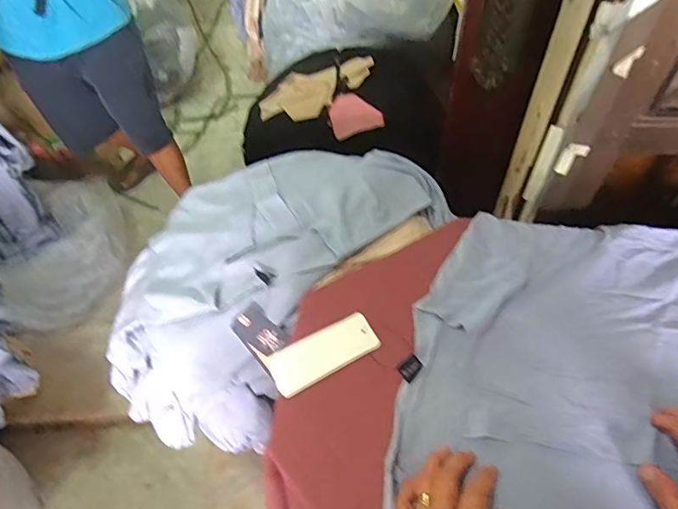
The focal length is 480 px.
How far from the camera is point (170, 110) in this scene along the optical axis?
6.828ft

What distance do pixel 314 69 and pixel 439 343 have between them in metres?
0.849

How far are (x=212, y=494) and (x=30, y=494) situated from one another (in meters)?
0.440

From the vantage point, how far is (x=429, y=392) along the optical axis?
48.9cm

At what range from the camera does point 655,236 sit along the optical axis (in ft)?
1.874

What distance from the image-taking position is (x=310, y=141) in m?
1.065

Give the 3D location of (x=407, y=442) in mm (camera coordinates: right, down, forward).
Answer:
(68, 188, 467)

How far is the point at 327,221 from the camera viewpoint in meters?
0.728

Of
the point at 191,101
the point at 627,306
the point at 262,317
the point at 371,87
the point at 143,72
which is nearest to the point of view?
the point at 627,306

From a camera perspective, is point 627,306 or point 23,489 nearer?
point 627,306

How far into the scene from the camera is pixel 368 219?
0.742 metres

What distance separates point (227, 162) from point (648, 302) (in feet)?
5.783

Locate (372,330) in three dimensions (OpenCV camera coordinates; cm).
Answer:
(3.8, 8.6, 53.7)

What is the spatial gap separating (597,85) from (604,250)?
0.188 meters

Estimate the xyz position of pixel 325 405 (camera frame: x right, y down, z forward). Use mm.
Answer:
(-14, 159, 494)

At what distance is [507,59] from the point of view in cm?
71.0

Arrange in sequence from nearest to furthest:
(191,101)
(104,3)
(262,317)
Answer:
1. (262,317)
2. (104,3)
3. (191,101)

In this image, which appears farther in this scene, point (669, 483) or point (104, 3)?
point (104, 3)

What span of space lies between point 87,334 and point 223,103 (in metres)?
1.124

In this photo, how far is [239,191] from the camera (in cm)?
81.1

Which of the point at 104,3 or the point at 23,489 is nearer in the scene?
the point at 23,489

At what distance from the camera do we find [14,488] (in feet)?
3.751

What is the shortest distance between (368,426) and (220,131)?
5.806ft
